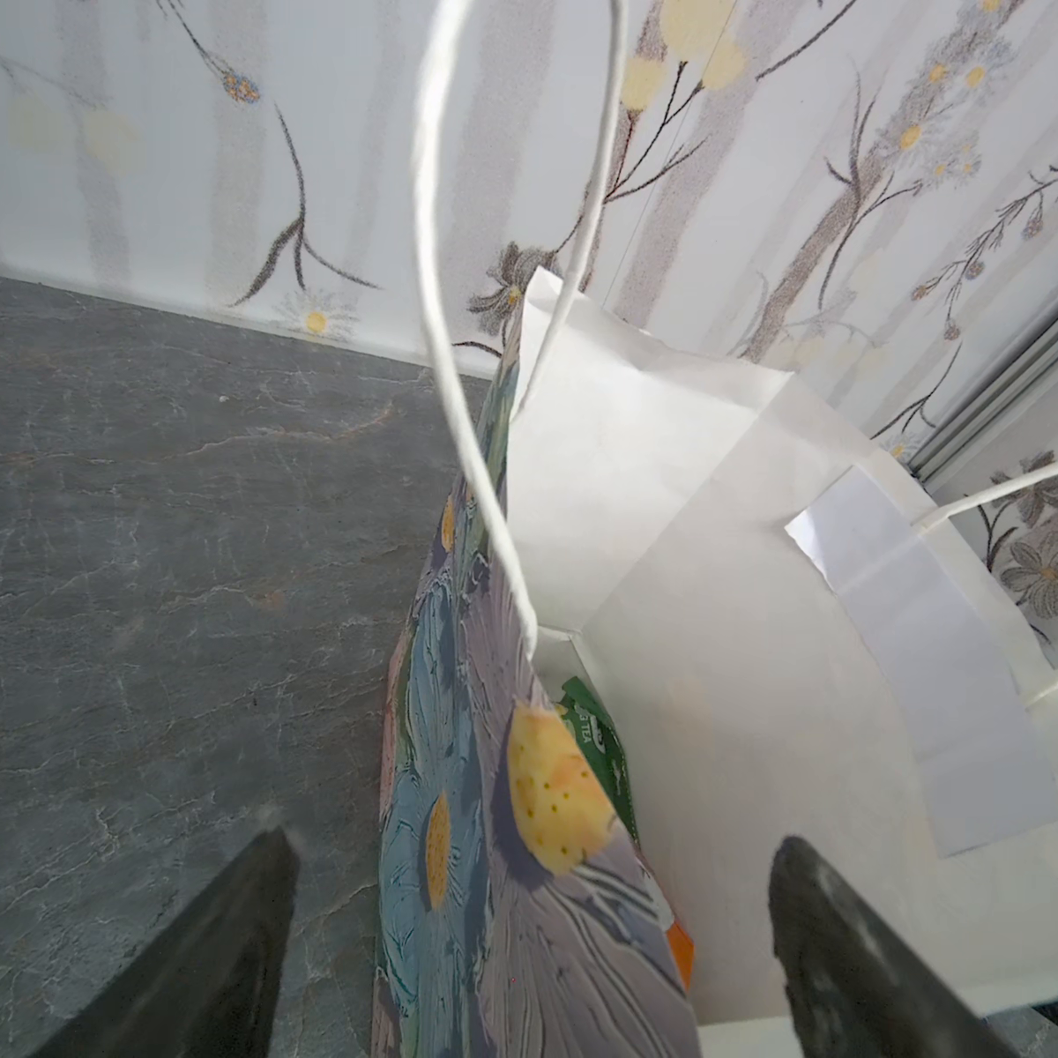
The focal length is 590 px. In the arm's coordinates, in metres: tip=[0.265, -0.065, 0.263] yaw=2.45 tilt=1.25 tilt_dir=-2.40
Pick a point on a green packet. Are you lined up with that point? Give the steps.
Green packet: pixel (581, 711)
Spot straight below the gripper: (327, 1032)
Offset right in the image ≈ 0.115 m
Offset up in the image ≈ 0.143 m
Image right, in the arm's axes = (cos(yaw), sin(yaw)) = (cos(2.45), sin(2.45)) = (-0.770, 0.638)
Image up, in the arm's axes = (-sin(yaw), cos(yaw)) = (-0.638, -0.770)
Move = offset right * image right + offset up * image up = 0.115 * (-0.770, 0.638) + 0.143 * (-0.638, -0.770) = (-0.180, -0.037) m
Goal = tip + move = (0.265, -0.065) + (-0.180, -0.037) = (0.085, -0.102) m
Distance to move = sqrt((-0.180)^2 + (-0.037)^2) = 0.184 m
Lined up (within 0.02 m)? 0.184 >= 0.02, so no
